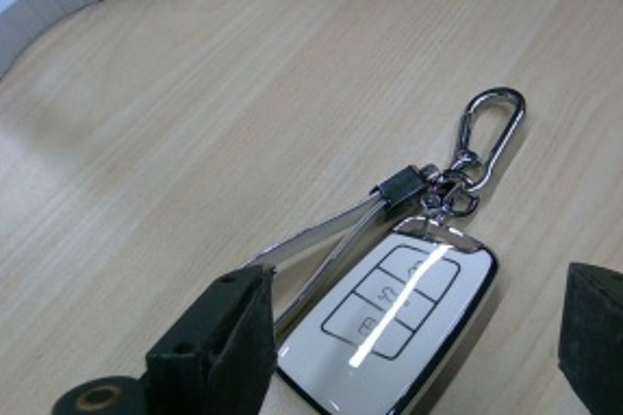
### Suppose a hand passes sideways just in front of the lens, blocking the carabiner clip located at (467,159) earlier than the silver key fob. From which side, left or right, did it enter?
Right

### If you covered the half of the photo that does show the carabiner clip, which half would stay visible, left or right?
Left

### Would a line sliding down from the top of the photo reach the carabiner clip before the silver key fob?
Yes

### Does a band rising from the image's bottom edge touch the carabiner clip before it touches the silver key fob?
No

